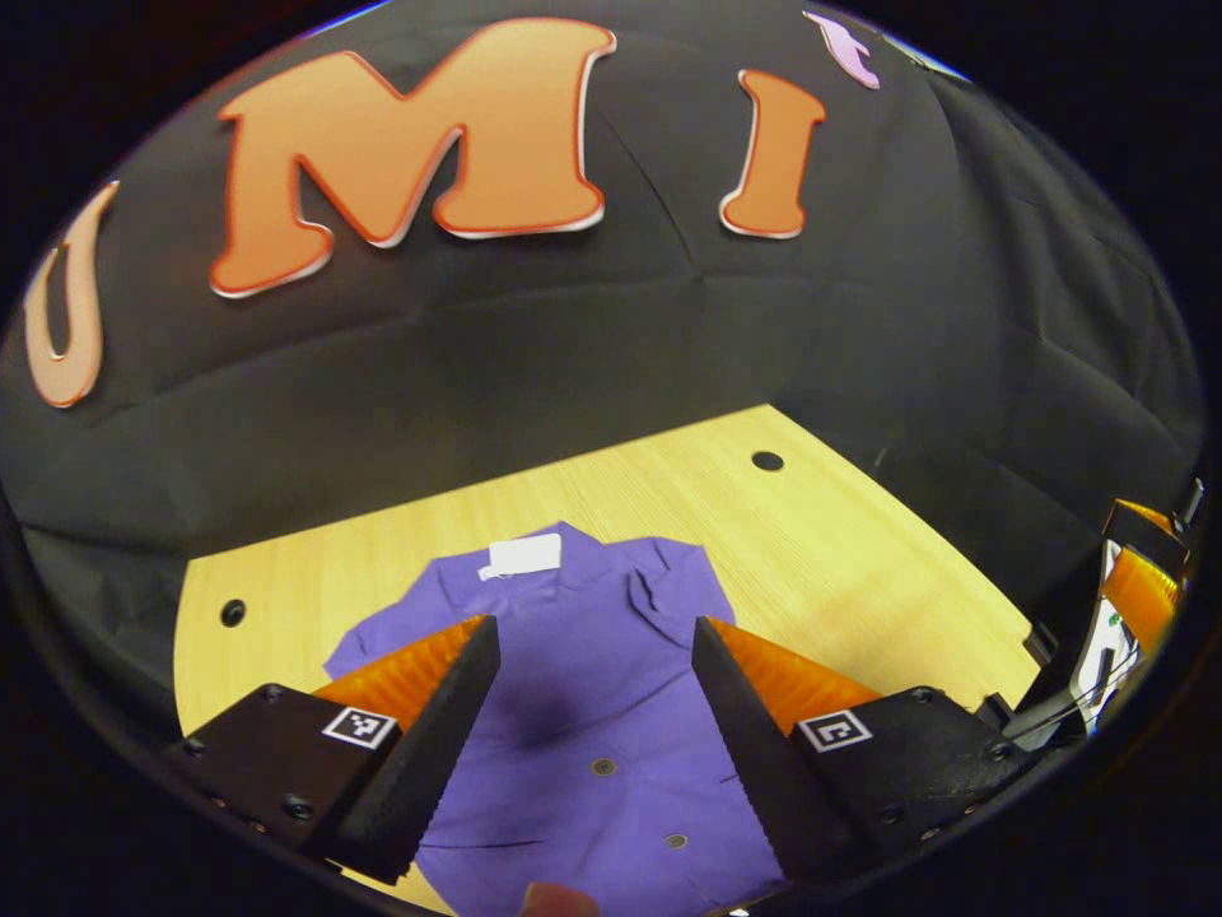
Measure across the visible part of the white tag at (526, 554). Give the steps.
Physical size: about 9.4 cm
Edges: (489, 560), (561, 549)
Size in the image = sqrt((561 - 489)^2 + (560 - 549)^2) = 73 px
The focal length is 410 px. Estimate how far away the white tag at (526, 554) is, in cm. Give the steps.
Distance from the camera = focal length * physical size / size in the image = 410 * 9.4 / 73 = 52.8 cm
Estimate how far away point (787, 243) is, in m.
0.419
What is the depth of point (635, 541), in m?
0.501
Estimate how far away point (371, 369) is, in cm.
37.3
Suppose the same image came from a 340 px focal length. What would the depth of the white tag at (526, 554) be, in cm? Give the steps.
Distance from the camera = focal length * physical size / size in the image = 340 * 9.4 / 73 = 43.8 cm
